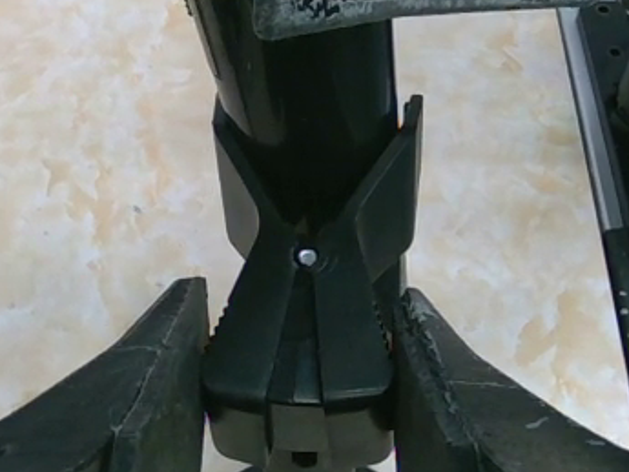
Q: So which is further, the surface at (241, 210) or the surface at (571, 132)? Format: JSON
A: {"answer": "surface at (571, 132)"}
Q: How far back from the lens is the surface at (106, 82), in centimetres? Format: JSON
A: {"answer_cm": 48.6}
Q: Camera-to-surface at (589, 461) range, in centimetres? Format: JSON
A: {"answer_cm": 7.2}
Q: Identify whichever of the surface at (92, 159) and the surface at (352, 206) lies farther from the camera. Format: JSON
A: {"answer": "surface at (92, 159)"}
Q: Compute the depth of the surface at (219, 461) in camera coordinates. Report lengths in centimetres. Format: JSON
A: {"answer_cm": 35.4}
